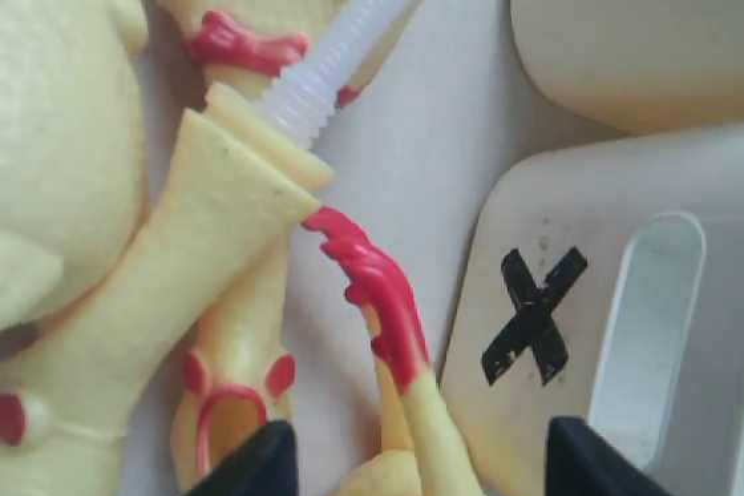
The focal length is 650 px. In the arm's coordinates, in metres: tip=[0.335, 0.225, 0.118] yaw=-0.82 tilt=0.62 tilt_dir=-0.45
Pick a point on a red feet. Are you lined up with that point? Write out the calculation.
Red feet: at (379, 286)
Going straight down, the gripper lands at: (243, 356)
Gap right in the image ≈ 0.023 m
Gap up in the image ≈ 0.025 m
Image right, in the arm's axes = (cos(yaw), sin(yaw)) = (cos(-0.82), sin(-0.82)) = (0.682, -0.731)
Image up, in the arm's axes = (-sin(yaw), cos(yaw)) = (0.731, 0.682)
Move = gap right · image right + gap up · image up = 0.023 · (0.682, -0.731) + 0.025 · (0.731, 0.682) = (0.034, 0.000) m
New position = tip + move = (0.335, 0.225) + (0.034, 0.000) = (0.369, 0.225) m
Length of the move = √(0.034² + 0.000²) = 0.034 m
Lined up (within 0.02 m)? 0.034 ≥ 0.02, so no
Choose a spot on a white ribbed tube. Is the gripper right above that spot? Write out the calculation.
White ribbed tube: at (299, 103)
Going straight down, the gripper lands at: (243, 356)
Gap right in the image ≈ 0.007 m
Gap up in the image ≈ 0.072 m
Image right, in the arm's axes = (cos(yaw), sin(yaw)) = (cos(-0.82), sin(-0.82)) = (0.682, -0.731)
Image up, in the arm's axes = (-sin(yaw), cos(yaw)) = (0.731, 0.682)
Move = gap right · image right + gap up · image up = 0.007 · (0.682, -0.731) + 0.072 · (0.731, 0.682) = (0.057, 0.044) m
New position = tip + move = (0.335, 0.225) + (0.057, 0.044) = (0.392, 0.269) m
Length of the move = √(0.057² + 0.044²) = 0.072 m
Lined up (within 0.02 m)? 0.072 ≥ 0.02, so no
